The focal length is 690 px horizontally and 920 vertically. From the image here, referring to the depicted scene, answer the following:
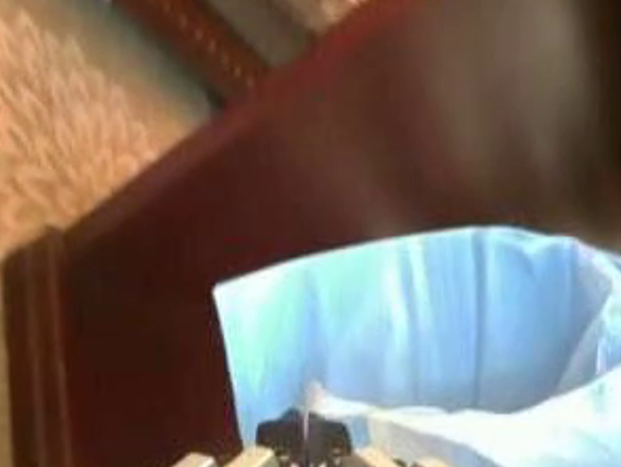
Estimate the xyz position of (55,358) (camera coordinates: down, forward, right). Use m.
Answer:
(0.092, 0.669, -0.254)

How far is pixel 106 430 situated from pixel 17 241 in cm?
22.2

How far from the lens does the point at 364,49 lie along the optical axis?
60.0 centimetres

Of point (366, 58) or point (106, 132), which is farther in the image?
point (106, 132)

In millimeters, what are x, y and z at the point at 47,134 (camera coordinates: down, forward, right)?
(-96, 856, -337)

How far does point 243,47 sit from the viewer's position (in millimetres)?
1166

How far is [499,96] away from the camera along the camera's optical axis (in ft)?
1.936

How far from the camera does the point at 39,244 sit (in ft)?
2.331

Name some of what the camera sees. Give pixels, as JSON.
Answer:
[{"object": "garbage bag", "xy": [535, 351]}]

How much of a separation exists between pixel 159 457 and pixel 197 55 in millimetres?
627

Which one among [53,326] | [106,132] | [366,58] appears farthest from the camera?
[106,132]

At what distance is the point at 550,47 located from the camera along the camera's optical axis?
1.895 ft

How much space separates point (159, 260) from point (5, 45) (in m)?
0.358

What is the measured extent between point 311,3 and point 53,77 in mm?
370

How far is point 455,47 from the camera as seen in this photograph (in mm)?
588

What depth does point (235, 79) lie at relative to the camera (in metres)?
1.198

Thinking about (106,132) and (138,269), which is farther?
(106,132)

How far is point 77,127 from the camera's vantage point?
36.08 inches
